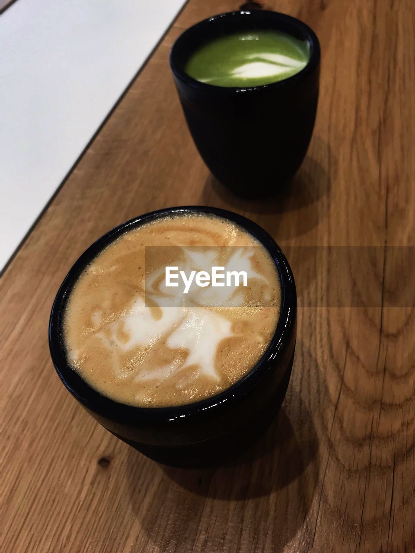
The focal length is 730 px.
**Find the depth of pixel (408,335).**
~31 cm.

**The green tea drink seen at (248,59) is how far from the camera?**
~37 cm.

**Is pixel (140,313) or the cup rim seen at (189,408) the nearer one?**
The cup rim seen at (189,408).

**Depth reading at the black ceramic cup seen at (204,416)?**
~23 cm.

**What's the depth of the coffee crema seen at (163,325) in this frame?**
~27 cm.

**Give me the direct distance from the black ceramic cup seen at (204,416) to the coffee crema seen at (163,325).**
~4 cm.

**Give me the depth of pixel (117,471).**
~29 cm.

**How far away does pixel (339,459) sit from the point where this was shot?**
~29 cm.

